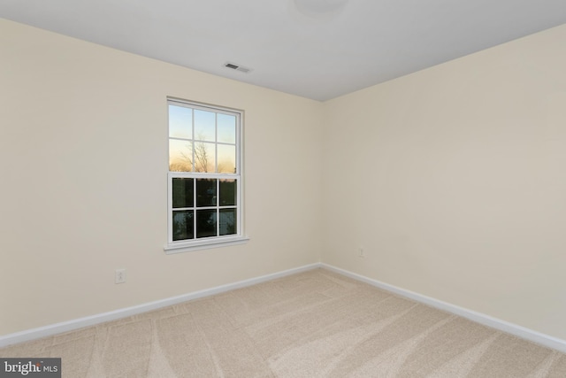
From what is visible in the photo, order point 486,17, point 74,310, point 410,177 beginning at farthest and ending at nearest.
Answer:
point 410,177
point 74,310
point 486,17

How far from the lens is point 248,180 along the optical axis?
11.4 feet

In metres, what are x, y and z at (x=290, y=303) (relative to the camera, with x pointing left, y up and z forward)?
(-0.08, -1.22, 2.96)

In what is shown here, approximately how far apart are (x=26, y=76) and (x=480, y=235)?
413 centimetres

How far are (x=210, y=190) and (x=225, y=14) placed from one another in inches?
73.0

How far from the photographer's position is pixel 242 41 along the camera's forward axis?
2.39 metres

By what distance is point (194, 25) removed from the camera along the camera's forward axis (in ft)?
7.07

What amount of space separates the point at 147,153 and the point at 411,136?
283 cm

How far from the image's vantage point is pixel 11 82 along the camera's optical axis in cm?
215

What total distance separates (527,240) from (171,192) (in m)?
3.32

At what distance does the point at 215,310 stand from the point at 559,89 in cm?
351

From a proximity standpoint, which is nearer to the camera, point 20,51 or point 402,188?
point 20,51

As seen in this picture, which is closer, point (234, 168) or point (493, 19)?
point (493, 19)

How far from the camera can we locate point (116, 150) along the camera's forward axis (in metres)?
2.60

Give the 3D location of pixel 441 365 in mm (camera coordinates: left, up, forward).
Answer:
(-1129, -1252, 1968)

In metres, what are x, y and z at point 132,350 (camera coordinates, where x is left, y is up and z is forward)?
(1.15, -1.23, 2.12)

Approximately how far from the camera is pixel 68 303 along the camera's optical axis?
2.40m

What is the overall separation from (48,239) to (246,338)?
185 centimetres

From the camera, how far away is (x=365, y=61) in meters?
2.78

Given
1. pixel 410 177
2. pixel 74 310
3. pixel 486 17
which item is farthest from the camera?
pixel 410 177

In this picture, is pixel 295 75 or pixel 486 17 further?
pixel 295 75

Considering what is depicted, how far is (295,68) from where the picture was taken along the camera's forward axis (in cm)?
295

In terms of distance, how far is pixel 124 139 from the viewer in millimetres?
2637
